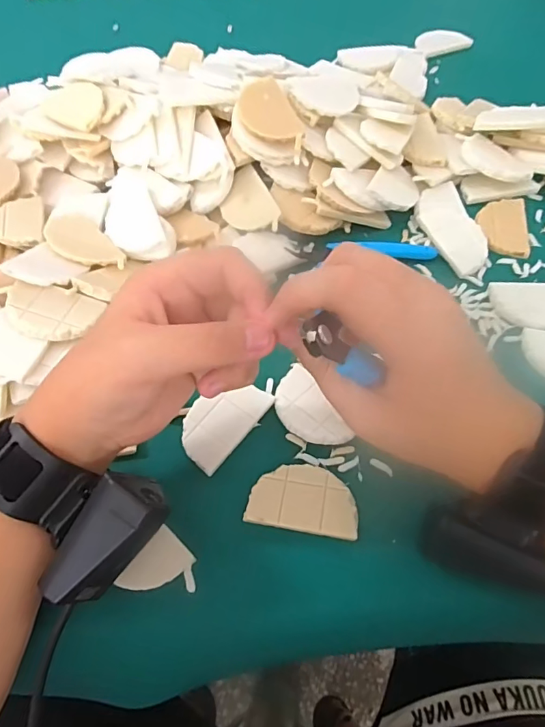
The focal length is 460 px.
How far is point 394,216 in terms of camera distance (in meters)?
0.428

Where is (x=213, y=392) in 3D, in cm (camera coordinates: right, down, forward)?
(-3.0, 1.8, 23.5)

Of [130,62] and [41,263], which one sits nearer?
[41,263]

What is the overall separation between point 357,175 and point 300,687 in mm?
879

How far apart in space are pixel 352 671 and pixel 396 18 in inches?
41.95

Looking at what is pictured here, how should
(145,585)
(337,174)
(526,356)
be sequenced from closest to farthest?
(145,585)
(526,356)
(337,174)

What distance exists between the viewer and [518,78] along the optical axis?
0.565m

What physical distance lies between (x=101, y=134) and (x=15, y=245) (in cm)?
13.7

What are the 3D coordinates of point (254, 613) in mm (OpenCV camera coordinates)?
(-11, 150, 254)

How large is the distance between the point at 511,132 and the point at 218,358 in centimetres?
41.5

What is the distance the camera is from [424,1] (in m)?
0.676

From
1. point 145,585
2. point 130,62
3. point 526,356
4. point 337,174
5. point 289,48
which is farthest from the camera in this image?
point 289,48

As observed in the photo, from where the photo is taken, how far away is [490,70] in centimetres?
57.7

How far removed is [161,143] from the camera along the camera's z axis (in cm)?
41.6

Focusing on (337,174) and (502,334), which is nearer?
(502,334)

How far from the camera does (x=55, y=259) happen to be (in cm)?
35.5

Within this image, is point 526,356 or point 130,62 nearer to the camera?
point 526,356

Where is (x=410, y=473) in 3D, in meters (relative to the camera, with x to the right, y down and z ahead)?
(0.090, 0.074, 0.290)

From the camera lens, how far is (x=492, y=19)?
64.0 cm

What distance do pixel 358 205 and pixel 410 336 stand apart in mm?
259

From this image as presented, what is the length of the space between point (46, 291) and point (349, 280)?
24.8 centimetres

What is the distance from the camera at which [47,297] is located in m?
0.333

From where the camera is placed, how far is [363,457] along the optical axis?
29.8cm
